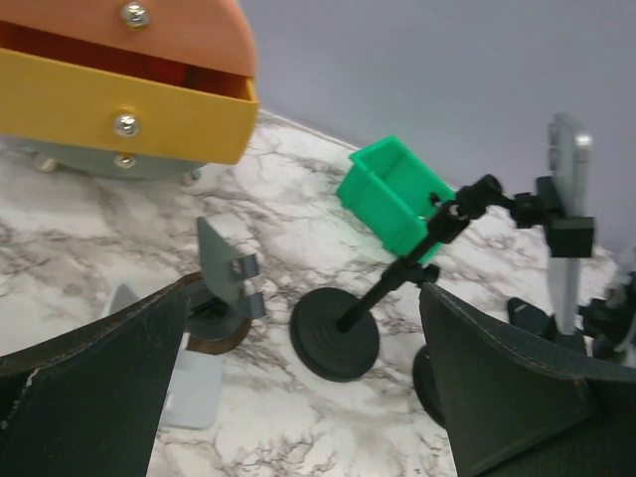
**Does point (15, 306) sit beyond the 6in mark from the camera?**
Yes.

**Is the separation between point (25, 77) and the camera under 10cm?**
No.

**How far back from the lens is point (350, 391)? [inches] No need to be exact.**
17in.

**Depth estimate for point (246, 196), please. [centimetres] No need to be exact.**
53cm.

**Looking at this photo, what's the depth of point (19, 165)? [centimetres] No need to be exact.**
42cm.

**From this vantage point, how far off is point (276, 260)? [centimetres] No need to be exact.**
48cm.

